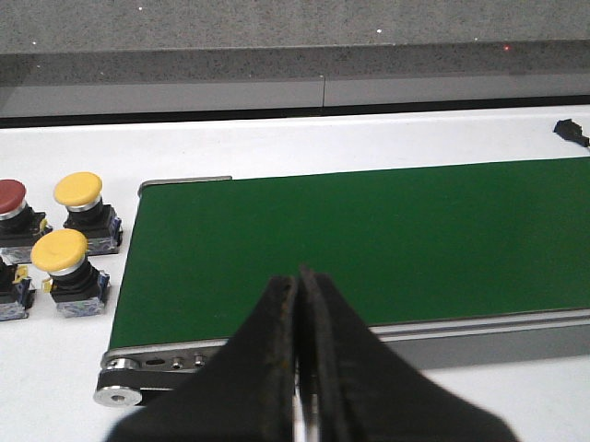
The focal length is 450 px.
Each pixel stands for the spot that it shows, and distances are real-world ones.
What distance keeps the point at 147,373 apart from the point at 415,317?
172 mm

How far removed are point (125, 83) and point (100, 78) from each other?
0.089 ft

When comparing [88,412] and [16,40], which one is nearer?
[88,412]

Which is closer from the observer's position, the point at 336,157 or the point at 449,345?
the point at 449,345

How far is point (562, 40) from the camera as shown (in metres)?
0.522

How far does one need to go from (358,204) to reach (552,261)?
0.480 feet

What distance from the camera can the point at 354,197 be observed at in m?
0.377

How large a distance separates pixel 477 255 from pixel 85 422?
30.3 centimetres

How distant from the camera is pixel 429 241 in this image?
344 millimetres

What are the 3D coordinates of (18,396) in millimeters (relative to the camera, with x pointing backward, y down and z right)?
(-328, 142, -200)

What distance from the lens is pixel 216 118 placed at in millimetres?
576

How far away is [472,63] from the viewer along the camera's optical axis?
540 millimetres

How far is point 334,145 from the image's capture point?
1.762 feet

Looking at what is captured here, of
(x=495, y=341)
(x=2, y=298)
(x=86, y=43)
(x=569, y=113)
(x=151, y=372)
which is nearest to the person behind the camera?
(x=151, y=372)

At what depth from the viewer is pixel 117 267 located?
1.350 feet

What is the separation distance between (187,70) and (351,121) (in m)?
0.208

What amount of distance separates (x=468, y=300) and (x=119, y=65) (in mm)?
436

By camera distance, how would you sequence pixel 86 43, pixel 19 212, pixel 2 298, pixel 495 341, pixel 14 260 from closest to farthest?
pixel 495 341, pixel 2 298, pixel 19 212, pixel 14 260, pixel 86 43

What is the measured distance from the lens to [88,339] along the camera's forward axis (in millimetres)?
360

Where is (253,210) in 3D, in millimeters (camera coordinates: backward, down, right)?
(-367, 8, -34)

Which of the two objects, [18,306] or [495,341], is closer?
[495,341]

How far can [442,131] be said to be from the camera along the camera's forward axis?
0.556 meters

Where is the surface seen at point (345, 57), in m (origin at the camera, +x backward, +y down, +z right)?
(-0.523, -0.165, 0.057)
